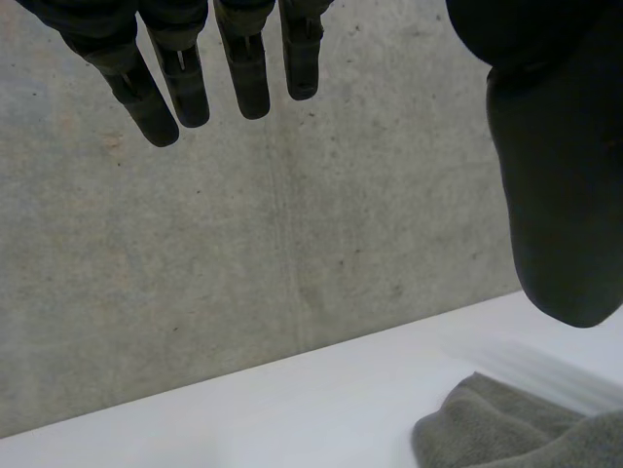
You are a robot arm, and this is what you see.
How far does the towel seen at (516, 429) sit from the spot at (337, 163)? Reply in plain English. Estimated: 0.484m.
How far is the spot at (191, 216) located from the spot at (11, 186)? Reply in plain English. Best guess: 0.249m.
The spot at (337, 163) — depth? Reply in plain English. 0.702m, roughly.
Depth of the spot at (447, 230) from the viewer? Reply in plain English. Approximately 0.799m.
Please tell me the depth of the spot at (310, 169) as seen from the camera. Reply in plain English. About 0.685m from the camera.
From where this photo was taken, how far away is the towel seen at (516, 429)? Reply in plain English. About 0.414m.
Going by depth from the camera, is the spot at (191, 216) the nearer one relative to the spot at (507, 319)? Yes.
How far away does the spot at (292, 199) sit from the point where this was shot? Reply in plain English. I'd estimate 0.679m.
